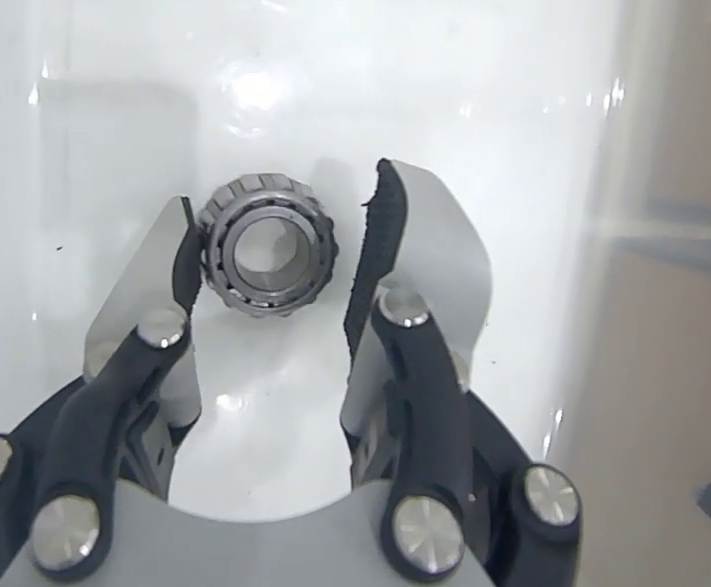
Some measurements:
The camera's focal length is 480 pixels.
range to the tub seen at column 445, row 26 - 12.7 cm
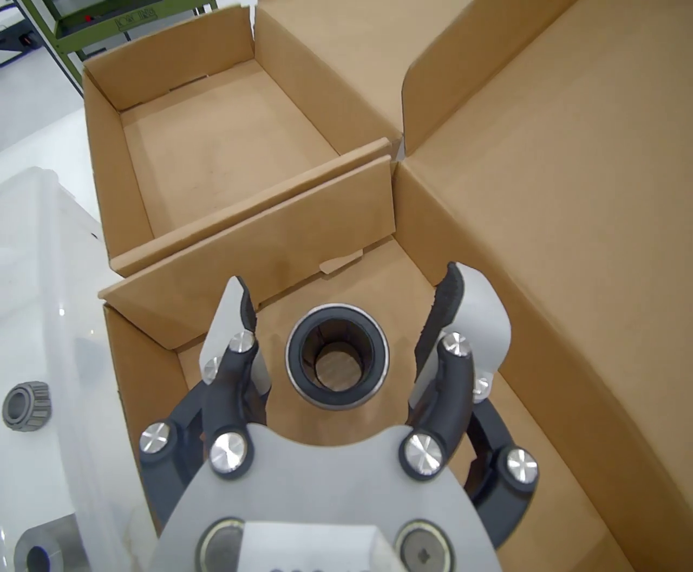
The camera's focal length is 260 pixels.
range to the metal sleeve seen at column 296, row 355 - 12.4 cm
